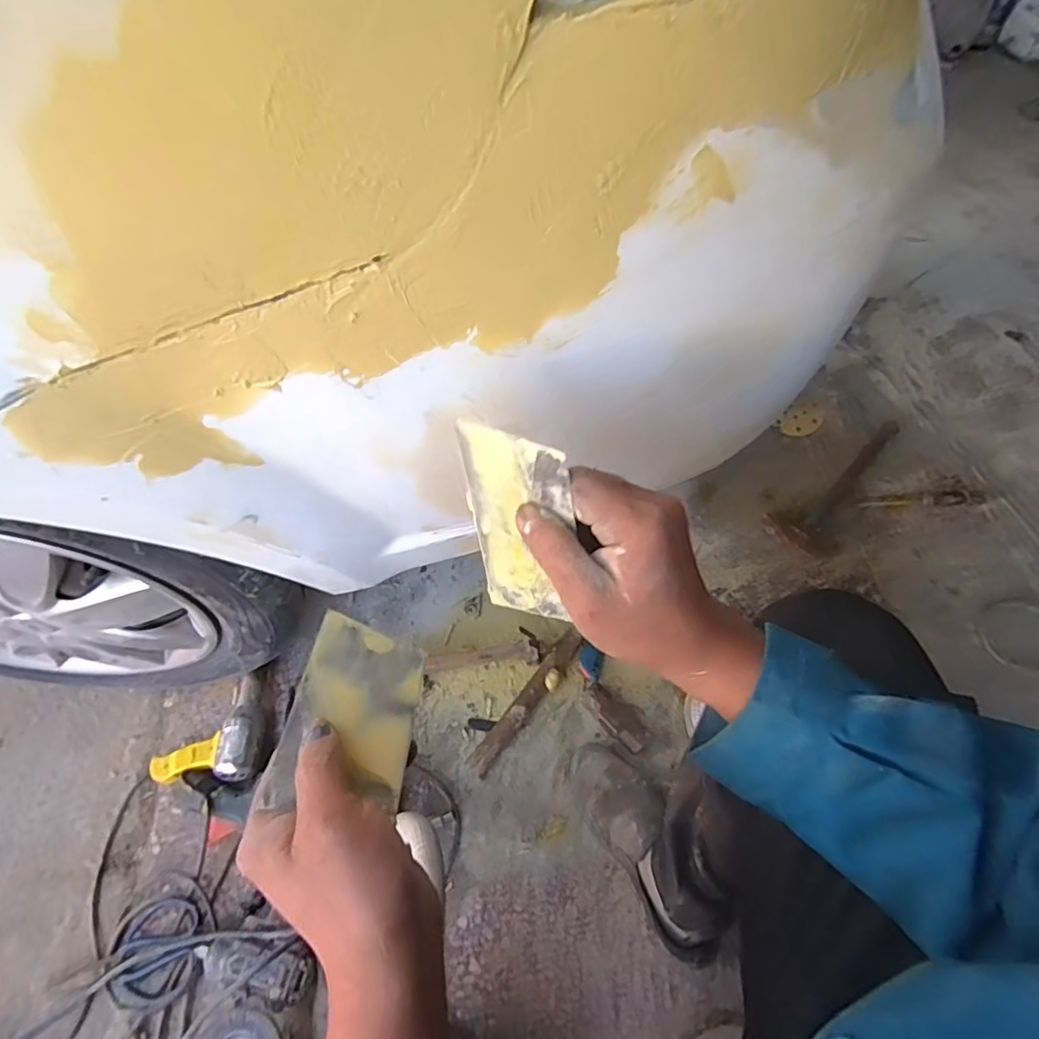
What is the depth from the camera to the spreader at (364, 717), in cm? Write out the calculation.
Edge pixels: (351, 617), (273, 813)
Actual span across the line of sight: about 13.2 cm
Span in pixels = sqrt((351 - 273)^2 + (813 - 617)^2) = 211 px
Focal length: about 570 px
Depth = focal length * actual span / span in pixels = 570 * 13.2 / 211 = 35.7 cm
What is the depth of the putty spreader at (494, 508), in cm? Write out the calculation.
Edge pixels: (509, 433), (538, 615)
Actual span across the line of sight: about 11.4 cm
Span in pixels = sqrt((538 - 509)^2 + (615 - 433)^2) = 184 px
Depth = focal length * actual span / span in pixels = 570 * 11.4 / 184 = 35.3 cm
